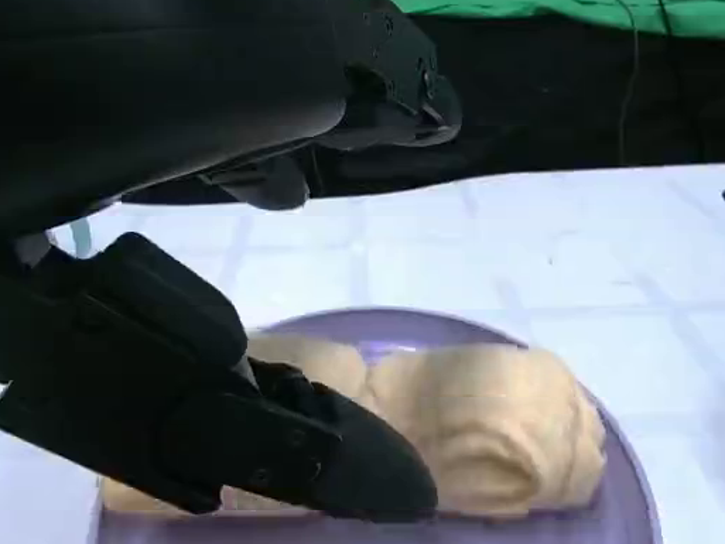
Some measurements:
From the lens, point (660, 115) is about 72.5 centimeters away.
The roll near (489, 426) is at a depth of 17.9 centimeters.
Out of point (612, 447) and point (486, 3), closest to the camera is point (612, 447).
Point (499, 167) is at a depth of 77.4 centimeters.
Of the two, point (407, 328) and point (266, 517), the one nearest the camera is point (266, 517).
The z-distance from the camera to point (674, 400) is 25.9 centimeters.
